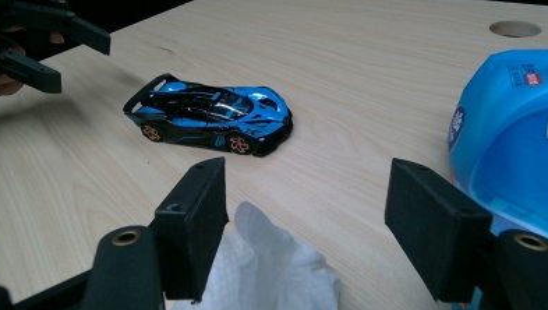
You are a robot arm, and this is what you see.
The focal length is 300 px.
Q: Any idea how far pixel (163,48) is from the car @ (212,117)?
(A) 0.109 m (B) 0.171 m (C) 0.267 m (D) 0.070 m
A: C
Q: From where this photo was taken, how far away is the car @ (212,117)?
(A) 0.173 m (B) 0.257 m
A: B
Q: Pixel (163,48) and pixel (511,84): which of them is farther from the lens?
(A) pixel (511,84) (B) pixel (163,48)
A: B
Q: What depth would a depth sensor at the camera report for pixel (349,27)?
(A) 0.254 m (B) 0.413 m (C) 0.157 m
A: B
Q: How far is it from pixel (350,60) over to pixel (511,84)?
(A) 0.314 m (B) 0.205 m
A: B
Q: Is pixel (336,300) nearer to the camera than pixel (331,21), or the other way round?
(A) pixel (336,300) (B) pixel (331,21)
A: A
